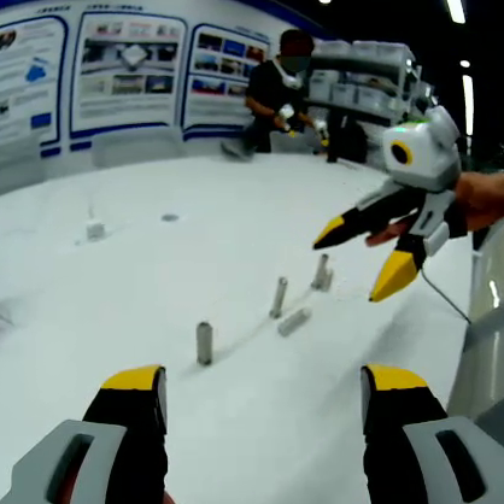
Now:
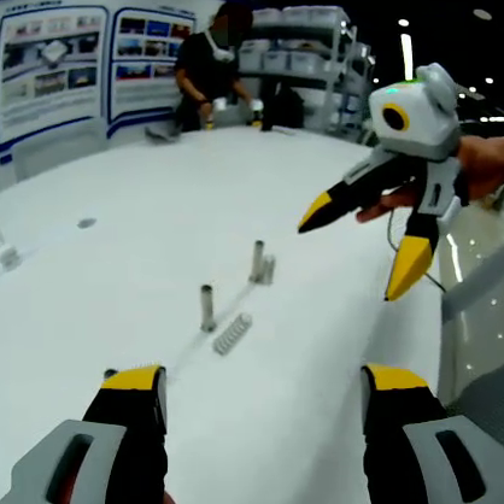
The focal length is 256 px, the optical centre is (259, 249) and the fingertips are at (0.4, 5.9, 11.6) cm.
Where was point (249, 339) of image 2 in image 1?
[306, 331]
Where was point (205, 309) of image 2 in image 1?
[277, 299]
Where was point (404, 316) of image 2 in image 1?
[432, 337]
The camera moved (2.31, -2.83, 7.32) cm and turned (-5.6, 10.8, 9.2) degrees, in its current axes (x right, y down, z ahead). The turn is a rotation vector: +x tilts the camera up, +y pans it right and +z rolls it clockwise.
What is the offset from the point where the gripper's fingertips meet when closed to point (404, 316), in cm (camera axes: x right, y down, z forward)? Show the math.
In image 1: (432, 337)
Lens distortion: too large to triangulate
Depth by eye ~ 29.4 cm
Right of the camera ~ 19.3 cm
Down from the camera ~ 8.9 cm
Offset = (right, down, depth) - fingertips = (19.3, 8.9, 29.4) - (0.4, 5.9, 11.6) = (18.9, 3.0, 17.8) cm
Between the fingers? no
